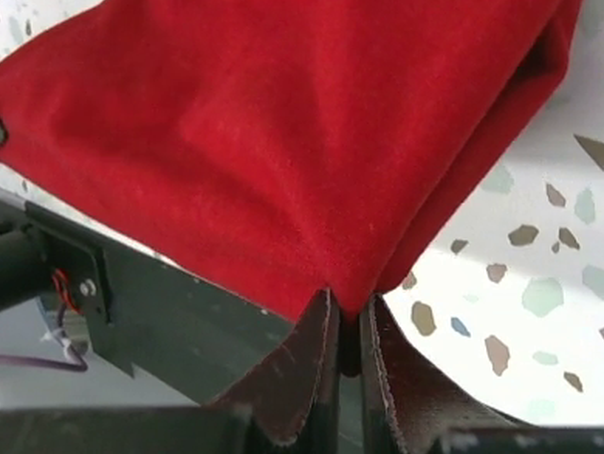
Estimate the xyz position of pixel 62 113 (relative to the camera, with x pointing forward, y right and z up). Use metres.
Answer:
(0.266, -0.101, 0.048)

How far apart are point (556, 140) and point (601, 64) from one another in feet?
0.105

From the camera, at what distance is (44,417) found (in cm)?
3.5

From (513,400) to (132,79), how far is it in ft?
0.750

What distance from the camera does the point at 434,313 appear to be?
29.3 centimetres

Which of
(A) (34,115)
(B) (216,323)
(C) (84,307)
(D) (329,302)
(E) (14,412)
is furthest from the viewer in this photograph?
(C) (84,307)

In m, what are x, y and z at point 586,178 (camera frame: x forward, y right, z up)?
(0.220, 0.107, 0.018)

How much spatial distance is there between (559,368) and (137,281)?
1.081 feet

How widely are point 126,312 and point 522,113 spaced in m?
0.397

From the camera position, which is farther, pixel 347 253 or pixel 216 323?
pixel 216 323

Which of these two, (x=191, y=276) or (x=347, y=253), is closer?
(x=347, y=253)

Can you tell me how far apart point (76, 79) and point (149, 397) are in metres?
0.330

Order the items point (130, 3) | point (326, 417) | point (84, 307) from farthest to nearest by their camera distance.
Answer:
point (84, 307), point (130, 3), point (326, 417)

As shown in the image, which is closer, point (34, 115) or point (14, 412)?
point (14, 412)

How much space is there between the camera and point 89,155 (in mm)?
251

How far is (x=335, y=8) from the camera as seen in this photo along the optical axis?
234 mm

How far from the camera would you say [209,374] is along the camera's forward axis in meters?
0.448

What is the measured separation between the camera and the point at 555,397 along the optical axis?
26.0cm

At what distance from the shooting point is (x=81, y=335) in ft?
1.911

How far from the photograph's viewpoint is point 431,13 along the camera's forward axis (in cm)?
20.6

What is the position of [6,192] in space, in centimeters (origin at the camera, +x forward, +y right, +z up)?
(61.3, -28.4, 3.3)

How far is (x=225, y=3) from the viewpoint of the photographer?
287 mm

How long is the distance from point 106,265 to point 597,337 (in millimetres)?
389
